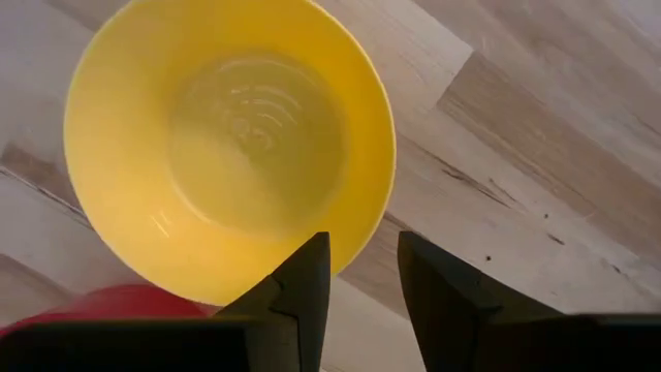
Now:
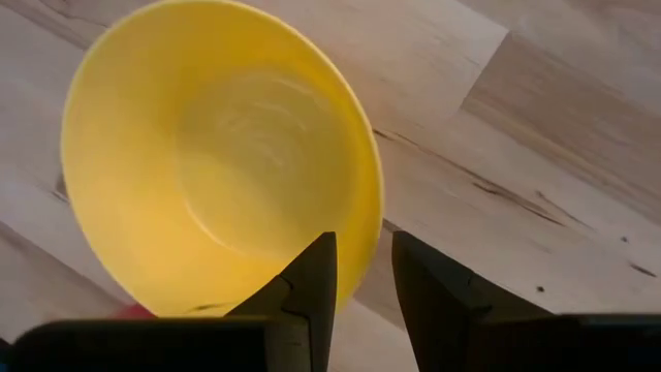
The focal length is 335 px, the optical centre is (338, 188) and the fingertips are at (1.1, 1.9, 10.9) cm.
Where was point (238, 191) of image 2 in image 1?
[228, 167]
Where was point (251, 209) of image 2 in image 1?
[241, 185]
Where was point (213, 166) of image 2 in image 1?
[203, 142]
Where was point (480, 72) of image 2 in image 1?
[452, 80]
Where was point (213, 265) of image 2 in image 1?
[199, 239]
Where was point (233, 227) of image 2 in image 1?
[220, 203]
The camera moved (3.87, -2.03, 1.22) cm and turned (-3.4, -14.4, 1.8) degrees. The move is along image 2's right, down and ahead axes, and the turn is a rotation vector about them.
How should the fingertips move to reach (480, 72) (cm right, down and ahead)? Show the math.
Same point in image 1: (452, 80)
Lens distortion: small
With the camera's turn undone = (452, 80) rotated by (3.4, 14.4, -1.8) degrees = (557, 36)
Parallax in x = 557 - 480 = 77 px
Pixels from centre = 557 - 338 = 219 px
Depth = (focal length · move right - pixels from centre · move ahead) / parallax = (335 · 3.87 - 219 · 1.22) / 77 = (1296.45 - 267.18) / 77 = 1029.27 / 77 = 13.4 cm
Right of the camera = (x - centre x) · depth / focal length = (480 - 338) · 13.4 / 335 = 5.7 cm
Down from the camera = (y - centre y) · depth / focal length = (72 - 188) · 13.4 / 335 = -4.6 cm
From the fingertips = (right, down, depth) - fingertips = (5.7, -4.6, 13.4) - (1.1, 1.9, 10.9) = (4.6, -6.5, 2.5) cm
Would closing now pinch that exact spot? no
